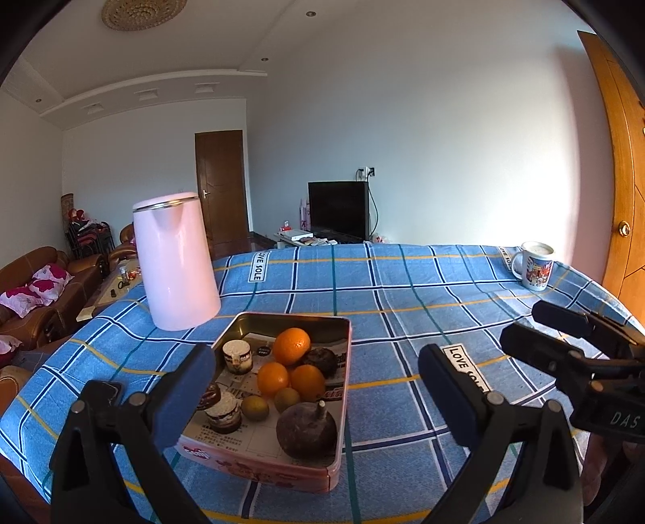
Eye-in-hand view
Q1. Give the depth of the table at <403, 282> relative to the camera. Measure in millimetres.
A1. 473 millimetres

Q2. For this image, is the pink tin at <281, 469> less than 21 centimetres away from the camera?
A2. Yes

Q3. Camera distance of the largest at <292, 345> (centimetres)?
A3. 26 centimetres

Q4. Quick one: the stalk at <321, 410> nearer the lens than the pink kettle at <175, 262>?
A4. Yes

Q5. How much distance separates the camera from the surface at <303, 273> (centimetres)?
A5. 50 centimetres

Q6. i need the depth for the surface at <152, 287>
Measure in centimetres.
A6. 33 centimetres

